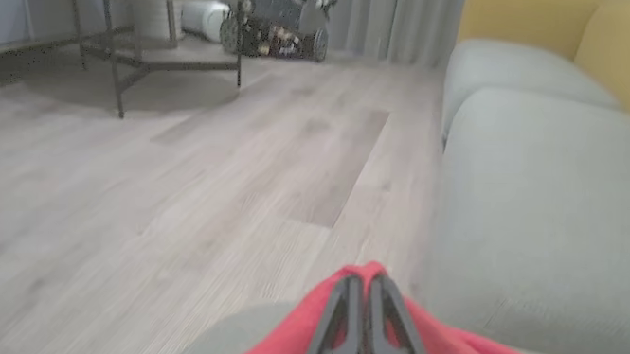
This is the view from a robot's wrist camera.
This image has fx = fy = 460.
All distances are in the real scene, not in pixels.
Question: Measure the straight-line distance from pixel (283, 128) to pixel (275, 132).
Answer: Going straight from pixel (283, 128) to pixel (275, 132) covers 6.3 cm.

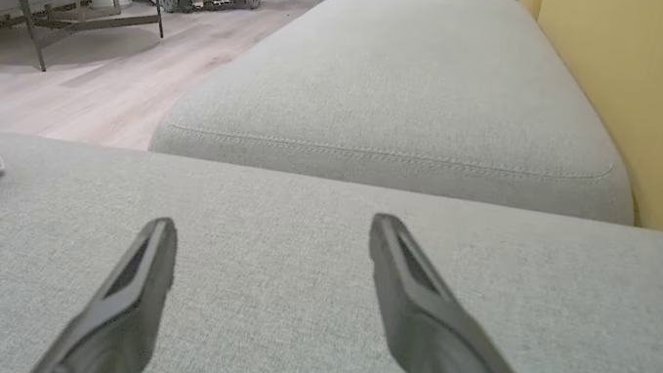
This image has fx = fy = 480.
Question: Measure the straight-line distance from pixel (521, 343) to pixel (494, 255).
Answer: Going straight from pixel (521, 343) to pixel (494, 255) covers 7.4 cm.

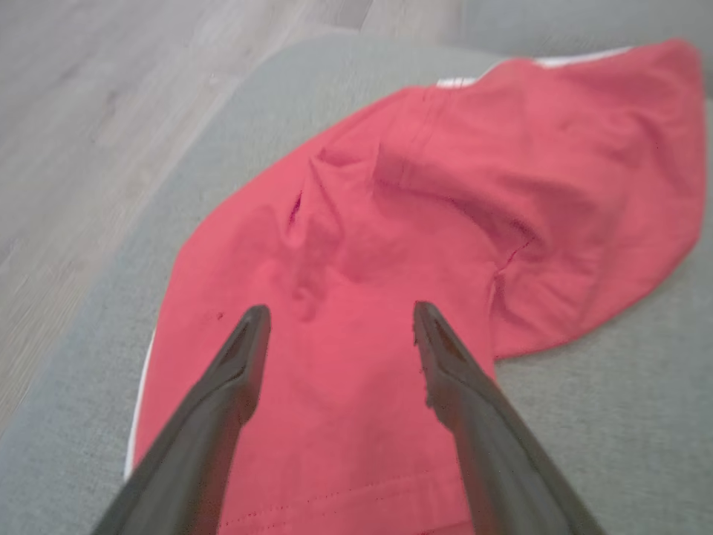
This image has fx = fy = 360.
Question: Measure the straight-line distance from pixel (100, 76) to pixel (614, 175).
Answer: Going straight from pixel (100, 76) to pixel (614, 175) covers 110.4 cm.

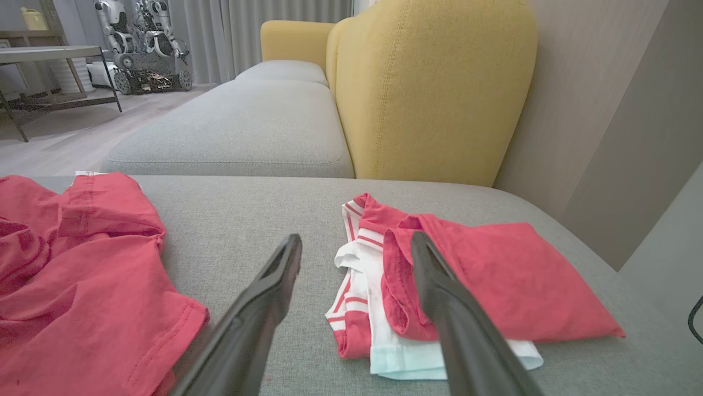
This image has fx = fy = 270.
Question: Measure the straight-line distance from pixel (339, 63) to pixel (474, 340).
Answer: Going straight from pixel (339, 63) to pixel (474, 340) covers 134.7 cm.

